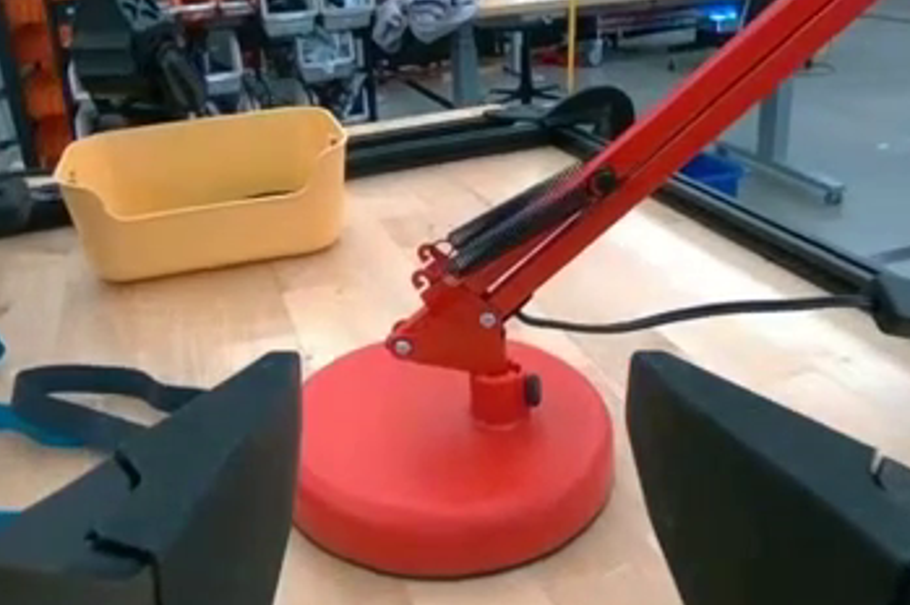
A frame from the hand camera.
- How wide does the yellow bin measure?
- 184 mm
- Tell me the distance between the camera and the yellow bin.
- 692 mm
